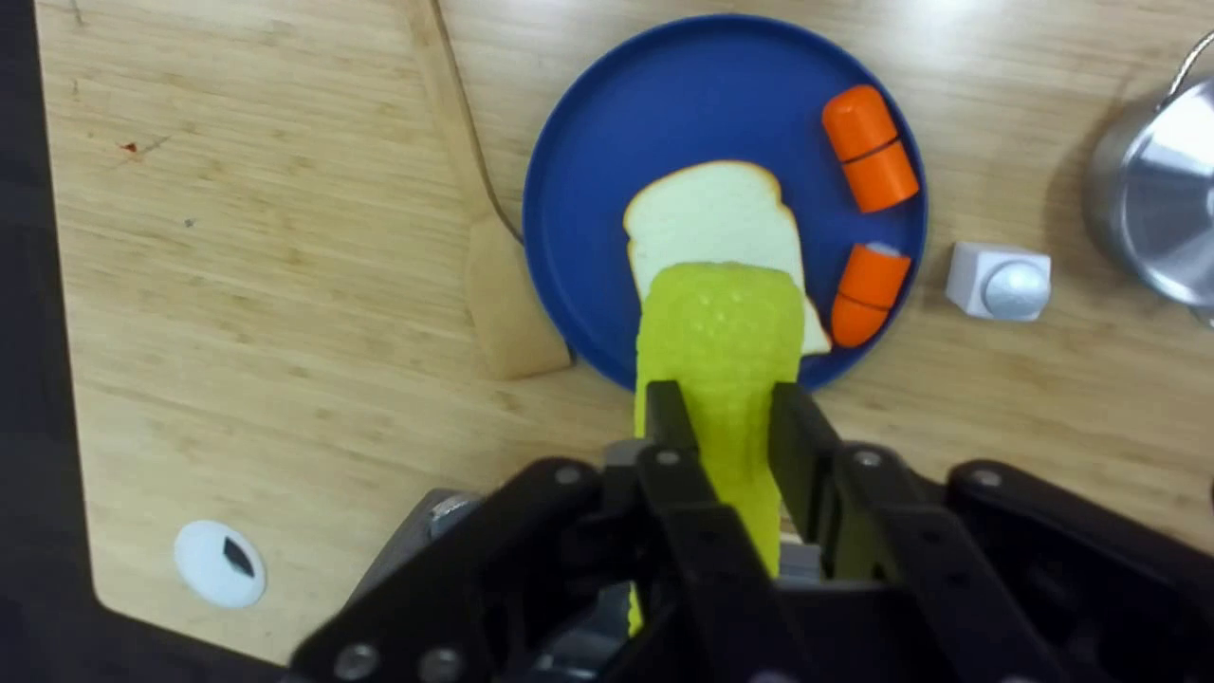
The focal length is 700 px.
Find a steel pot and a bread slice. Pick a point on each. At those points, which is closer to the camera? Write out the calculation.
Steel pot: pixel (1149, 183), depth ≈ 34.0 cm
Bread slice: pixel (706, 216), depth ≈ 41.8 cm
Depths: 34.0 < 41.8
Closer: steel pot
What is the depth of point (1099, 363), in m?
0.427
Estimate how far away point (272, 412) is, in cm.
57.2
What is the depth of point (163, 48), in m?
0.493
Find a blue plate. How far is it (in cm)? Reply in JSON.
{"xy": [709, 91], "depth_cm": 41.5}
